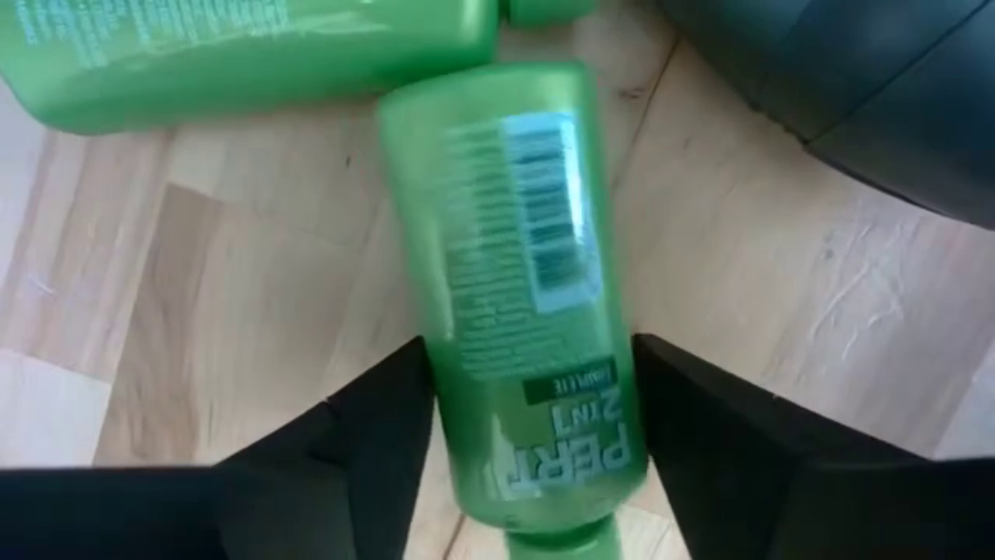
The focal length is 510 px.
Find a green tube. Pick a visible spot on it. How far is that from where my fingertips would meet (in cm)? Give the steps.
Where the fingertips would meet: pixel (543, 363), depth ≈ 10.9 cm
Green tube: pixel (521, 265), depth ≈ 7.5 cm
Ahead = object depth - fingertip depth = 7.5 - 10.9 = -3.4 cm
Right of the fingertips ≈ -0.6 cm
Down from the fingertips ≈ -2.0 cm
Straight-line distance = √(ahead² + right² + down²) = √((-3.4)² + (-0.6)² + (-2.0)²) = 4.0 cm
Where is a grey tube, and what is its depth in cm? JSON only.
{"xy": [840, 78], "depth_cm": 6.9}
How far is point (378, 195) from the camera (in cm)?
9.3
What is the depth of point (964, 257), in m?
0.095
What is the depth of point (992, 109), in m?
0.064
